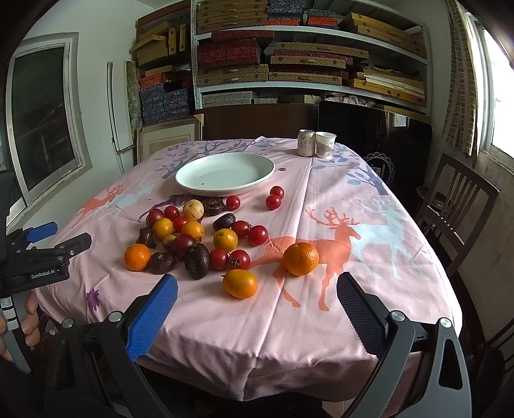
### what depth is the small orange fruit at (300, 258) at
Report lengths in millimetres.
It's about 238 mm away.

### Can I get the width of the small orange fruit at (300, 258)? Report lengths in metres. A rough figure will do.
Looks like 0.05 m.

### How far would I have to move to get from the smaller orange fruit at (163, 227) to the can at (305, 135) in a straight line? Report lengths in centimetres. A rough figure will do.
That's roughly 54 cm.

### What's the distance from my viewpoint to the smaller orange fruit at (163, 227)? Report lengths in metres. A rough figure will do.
0.31 m, roughly.

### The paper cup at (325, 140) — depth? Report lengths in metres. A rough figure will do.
0.60 m, roughly.

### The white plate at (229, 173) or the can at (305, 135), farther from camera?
The can is further away.

